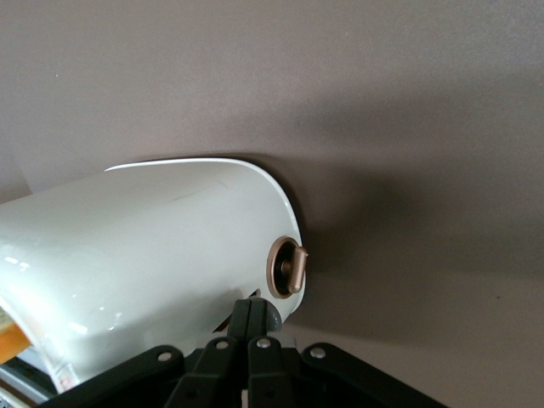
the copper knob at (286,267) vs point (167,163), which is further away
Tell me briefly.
The farther one is point (167,163).
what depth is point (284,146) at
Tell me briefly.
About 8.9 in from the camera.
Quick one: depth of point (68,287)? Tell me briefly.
The camera is 4.9 in from point (68,287).
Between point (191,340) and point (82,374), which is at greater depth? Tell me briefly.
Point (191,340) is deeper.
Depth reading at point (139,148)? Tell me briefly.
The camera is 11.9 in from point (139,148).
